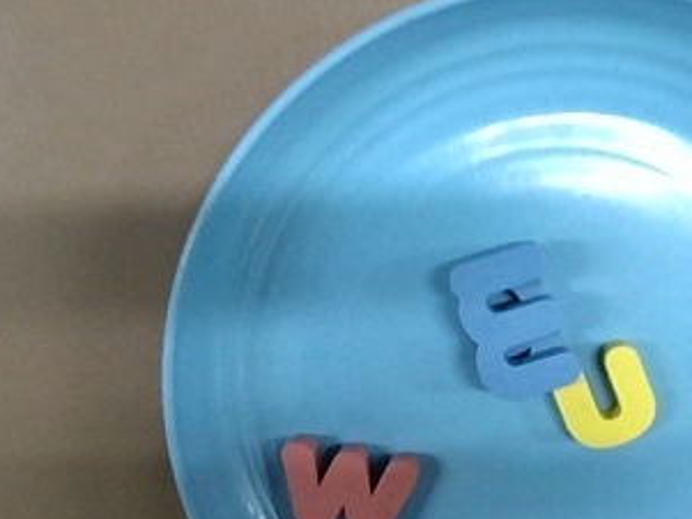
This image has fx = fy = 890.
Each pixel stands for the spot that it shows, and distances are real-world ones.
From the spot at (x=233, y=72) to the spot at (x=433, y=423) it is 0.105 m.
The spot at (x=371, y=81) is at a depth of 0.214 m.
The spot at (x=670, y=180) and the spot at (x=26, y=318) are 0.175 m apart.
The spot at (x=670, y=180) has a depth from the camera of 0.215 m.
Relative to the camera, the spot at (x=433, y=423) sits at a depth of 0.232 m.
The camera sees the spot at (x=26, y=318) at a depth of 0.252 m.
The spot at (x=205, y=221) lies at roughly 0.215 m from the camera.
